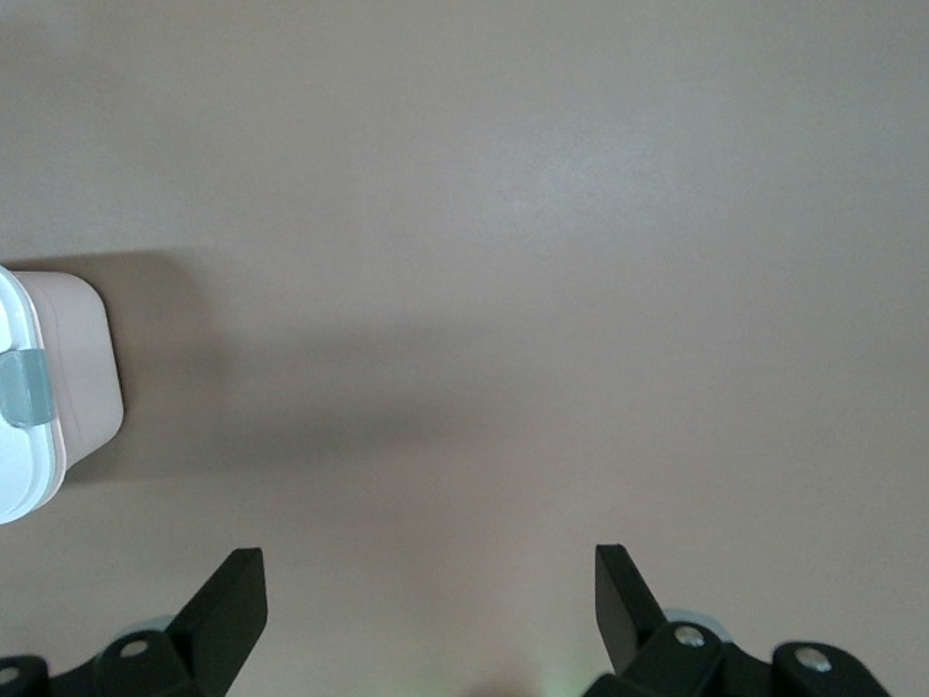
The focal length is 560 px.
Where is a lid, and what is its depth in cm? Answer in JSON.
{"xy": [26, 405], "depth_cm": 47.6}
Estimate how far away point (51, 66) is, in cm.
57.4
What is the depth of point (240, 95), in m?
0.57
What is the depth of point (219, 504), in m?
0.66
